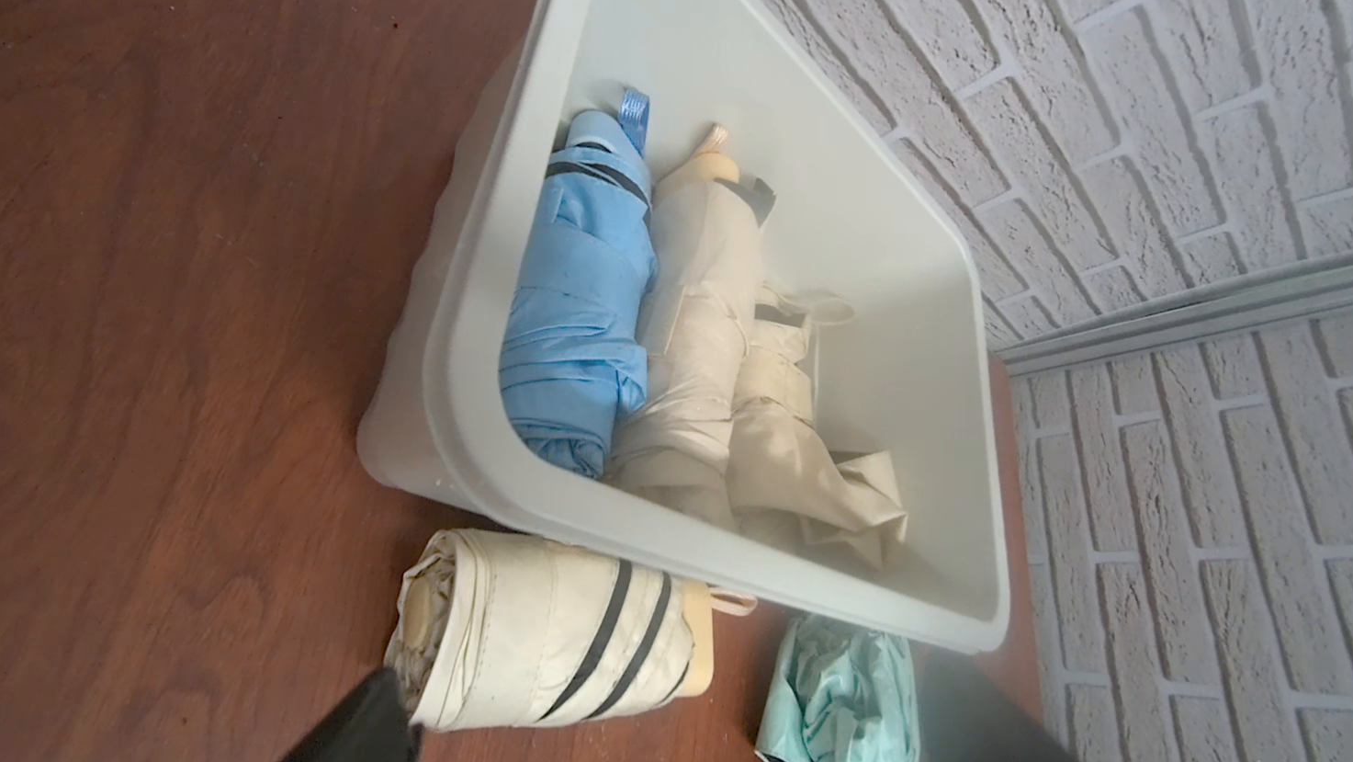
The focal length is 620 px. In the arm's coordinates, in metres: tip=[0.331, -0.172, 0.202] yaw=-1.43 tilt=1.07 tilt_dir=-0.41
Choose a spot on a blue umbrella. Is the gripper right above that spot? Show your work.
Blue umbrella: pixel (570, 354)
Where the gripper would land: (311, 633)
Offset right in the image ≈ 0.038 m
Offset up in the image ≈ 0.083 m
Image right, in the arm's axes = (cos(yaw), sin(yaw)) = (cos(-1.43), sin(-1.43)) = (0.140, -0.990)
Image up, in the arm's axes = (-sin(yaw), cos(yaw)) = (0.990, 0.140)
Move = offset right · image right + offset up · image up = 0.038 · (0.140, -0.990) + 0.083 · (0.990, 0.140) = (0.087, -0.026) m
New position = tip + move = (0.331, -0.172) + (0.087, -0.026) = (0.418, -0.198) m
Length of the move = √(0.087² + (-0.026)²) = 0.091 m
Lined up (within 0.02 m)? 0.091 ≥ 0.02, so no
